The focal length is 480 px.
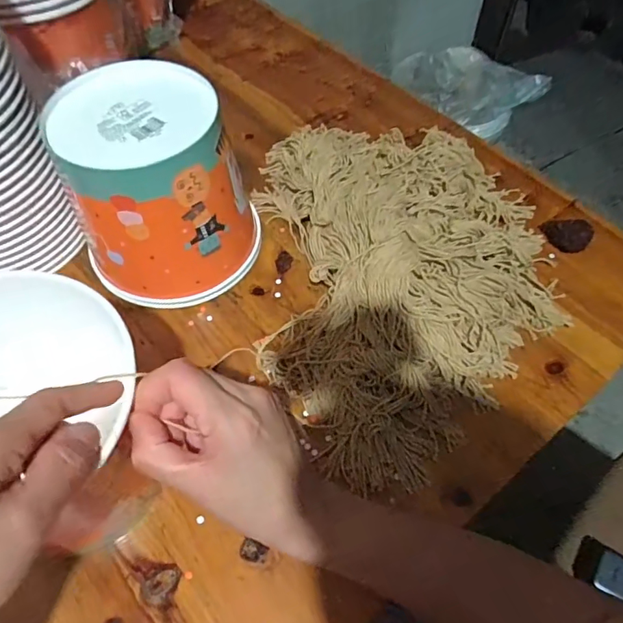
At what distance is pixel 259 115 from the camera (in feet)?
1.988

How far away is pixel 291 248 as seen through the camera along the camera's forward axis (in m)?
0.486

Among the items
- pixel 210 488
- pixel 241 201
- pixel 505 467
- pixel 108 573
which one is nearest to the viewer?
pixel 210 488

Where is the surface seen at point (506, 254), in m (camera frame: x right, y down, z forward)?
(0.177, -0.050, 0.434)

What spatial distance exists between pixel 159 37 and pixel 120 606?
26.18 inches

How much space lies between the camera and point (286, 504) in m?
0.251

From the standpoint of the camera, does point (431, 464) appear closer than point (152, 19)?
Yes

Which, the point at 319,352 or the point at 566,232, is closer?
the point at 319,352

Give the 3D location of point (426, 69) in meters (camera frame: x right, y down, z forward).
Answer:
(0.272, -0.563, 1.170)

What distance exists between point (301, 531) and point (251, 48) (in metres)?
0.648

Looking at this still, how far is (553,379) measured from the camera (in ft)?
1.317

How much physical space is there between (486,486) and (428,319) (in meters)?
0.137

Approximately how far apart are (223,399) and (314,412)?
0.487 ft

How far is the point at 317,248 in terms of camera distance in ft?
1.457

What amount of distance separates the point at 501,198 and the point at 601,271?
12.6 cm

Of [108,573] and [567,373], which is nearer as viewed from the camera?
[108,573]

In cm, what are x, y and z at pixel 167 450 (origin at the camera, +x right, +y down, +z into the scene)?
(-7.5, 7.3, 24.5)

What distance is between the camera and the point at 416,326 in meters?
0.383

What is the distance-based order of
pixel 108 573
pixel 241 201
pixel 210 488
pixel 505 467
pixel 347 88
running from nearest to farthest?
pixel 210 488, pixel 108 573, pixel 505 467, pixel 241 201, pixel 347 88

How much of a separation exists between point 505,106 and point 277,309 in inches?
38.20

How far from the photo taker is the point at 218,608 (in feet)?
1.022

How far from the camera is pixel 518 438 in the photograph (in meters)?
0.380

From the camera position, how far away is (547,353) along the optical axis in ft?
1.356
